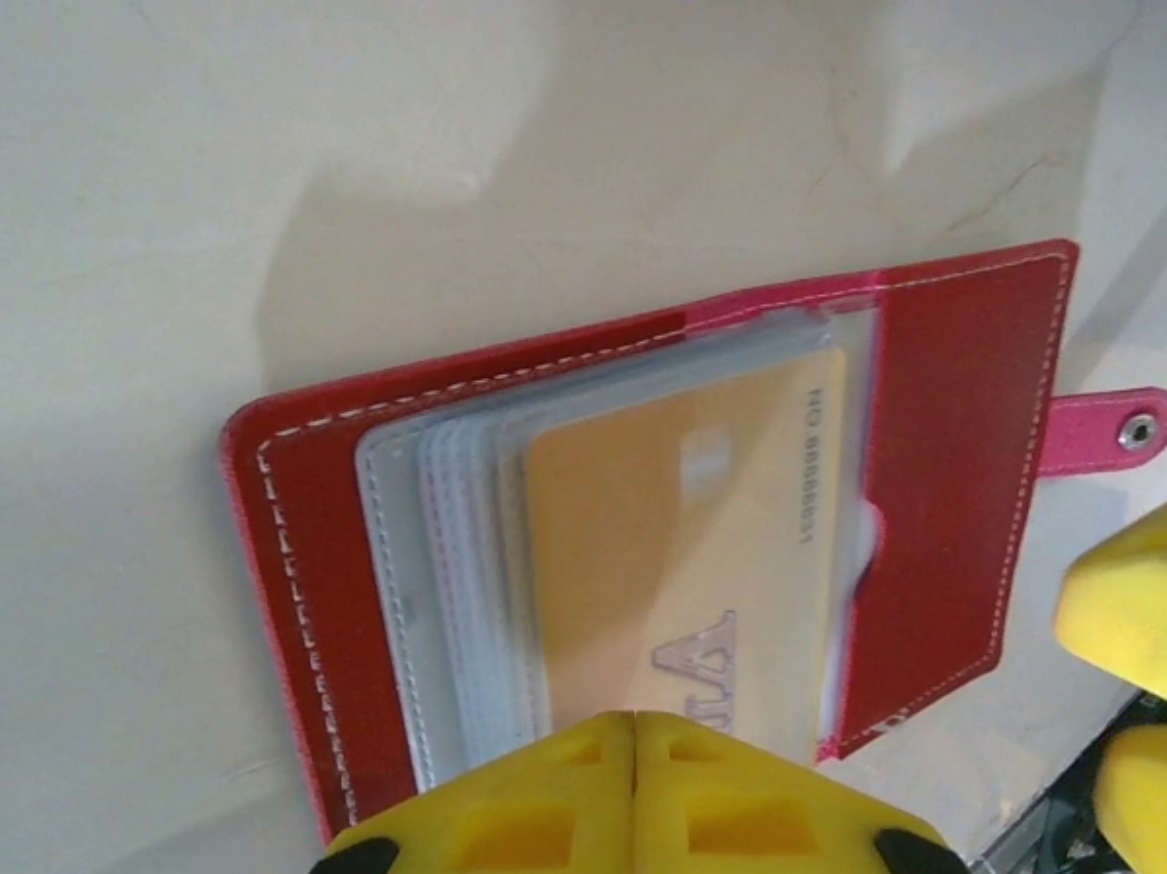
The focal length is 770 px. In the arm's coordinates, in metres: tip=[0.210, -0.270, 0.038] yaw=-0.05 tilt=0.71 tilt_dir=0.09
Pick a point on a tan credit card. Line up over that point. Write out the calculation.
Tan credit card: pixel (682, 508)
Where the gripper would land: (598, 722)
Offset right in the image ≈ 0.013 m
Offset up in the image ≈ 0.027 m
Image right, in the arm's axes = (cos(yaw), sin(yaw)) = (cos(-0.05), sin(-0.05)) = (0.999, -0.050)
Image up, in the arm's axes = (-sin(yaw), cos(yaw)) = (0.050, 0.999)
Move = offset right · image right + offset up · image up = 0.013 · (0.999, -0.050) + 0.027 · (0.050, 0.999) = (0.014, 0.026) m
New position = tip + move = (0.210, -0.270) + (0.014, 0.026) = (0.224, -0.244) m
Length of the move = √(0.014² + 0.026²) = 0.030 m
Lined up before the move (within 0.02 m)? 0.030 ≥ 0.02, so no
